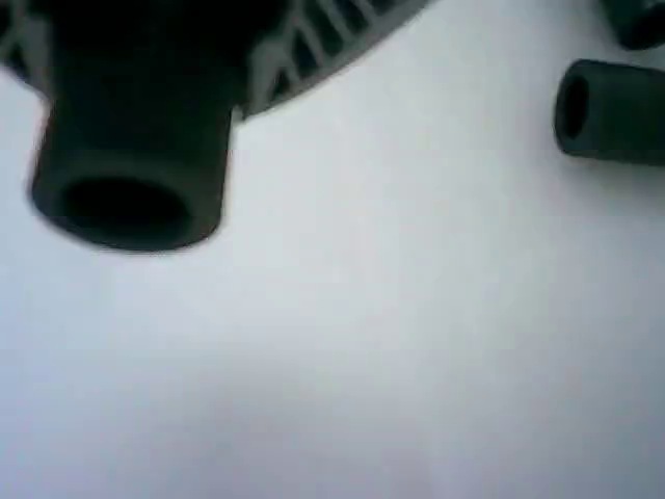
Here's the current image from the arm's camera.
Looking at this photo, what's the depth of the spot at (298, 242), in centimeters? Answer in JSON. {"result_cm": 20}
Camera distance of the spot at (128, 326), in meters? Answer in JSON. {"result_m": 0.22}
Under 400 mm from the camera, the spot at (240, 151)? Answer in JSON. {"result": true}
